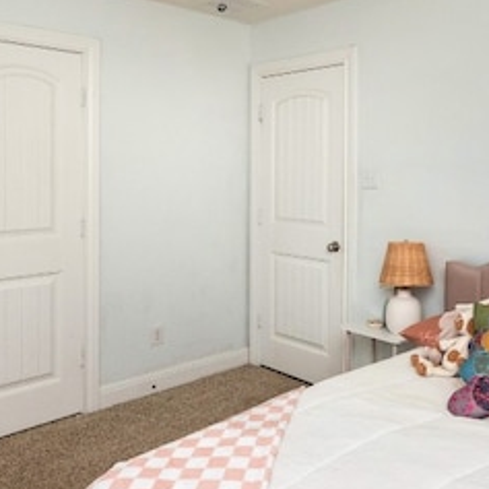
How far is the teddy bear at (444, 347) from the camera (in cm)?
229.1
